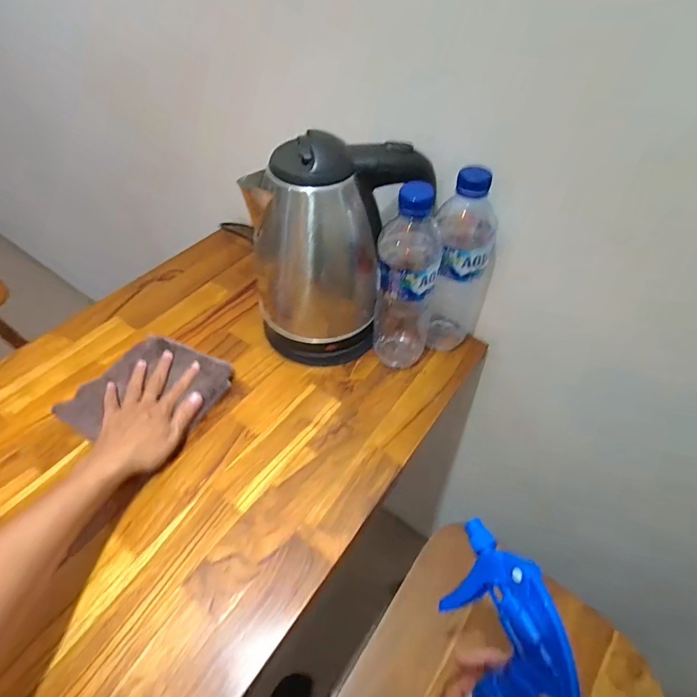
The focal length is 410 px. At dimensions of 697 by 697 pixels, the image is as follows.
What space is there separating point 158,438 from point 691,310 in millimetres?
757

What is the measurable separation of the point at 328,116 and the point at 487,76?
0.60 metres

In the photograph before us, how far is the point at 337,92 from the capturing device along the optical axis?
3.173 ft

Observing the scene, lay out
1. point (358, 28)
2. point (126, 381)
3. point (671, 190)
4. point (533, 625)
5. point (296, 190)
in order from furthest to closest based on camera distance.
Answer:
point (358, 28) > point (671, 190) > point (126, 381) > point (296, 190) > point (533, 625)

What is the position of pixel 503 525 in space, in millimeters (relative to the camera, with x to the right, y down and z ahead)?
(305, 349, 807)

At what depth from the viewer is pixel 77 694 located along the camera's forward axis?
319 millimetres

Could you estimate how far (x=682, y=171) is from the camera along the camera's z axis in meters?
0.71

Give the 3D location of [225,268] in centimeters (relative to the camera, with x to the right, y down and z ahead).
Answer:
(-20.5, -13.3, 67.9)

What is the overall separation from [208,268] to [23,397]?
30.4cm

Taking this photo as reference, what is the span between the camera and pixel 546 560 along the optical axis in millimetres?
732

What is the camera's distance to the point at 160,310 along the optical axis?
0.60m

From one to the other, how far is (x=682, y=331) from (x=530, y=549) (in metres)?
0.45

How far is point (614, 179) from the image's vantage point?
829mm

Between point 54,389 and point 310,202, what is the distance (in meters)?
0.40

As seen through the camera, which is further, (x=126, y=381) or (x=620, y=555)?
(x=620, y=555)

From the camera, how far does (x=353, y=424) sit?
0.47 meters

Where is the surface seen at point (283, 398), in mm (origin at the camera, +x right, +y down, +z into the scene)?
(-79, 61, 497)

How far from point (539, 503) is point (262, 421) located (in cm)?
57.5

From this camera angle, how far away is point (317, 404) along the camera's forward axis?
488 mm

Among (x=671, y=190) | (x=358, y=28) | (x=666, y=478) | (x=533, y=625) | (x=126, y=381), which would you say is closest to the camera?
(x=533, y=625)

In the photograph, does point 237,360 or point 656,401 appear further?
point 656,401

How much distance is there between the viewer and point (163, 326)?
22.83 inches

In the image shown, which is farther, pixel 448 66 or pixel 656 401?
pixel 656 401
